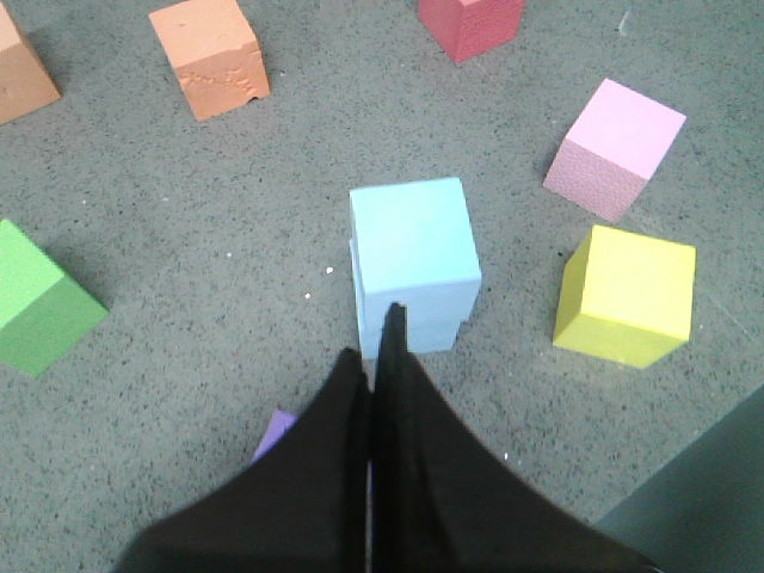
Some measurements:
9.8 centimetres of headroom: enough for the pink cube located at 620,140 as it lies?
Yes.

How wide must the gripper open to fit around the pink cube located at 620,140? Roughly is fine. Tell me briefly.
Around 6 centimetres, I'd say.

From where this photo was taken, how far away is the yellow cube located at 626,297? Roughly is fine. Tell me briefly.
The camera is 34 centimetres from the yellow cube located at 626,297.

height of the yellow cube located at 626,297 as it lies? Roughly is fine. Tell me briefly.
I'd say 6 centimetres.

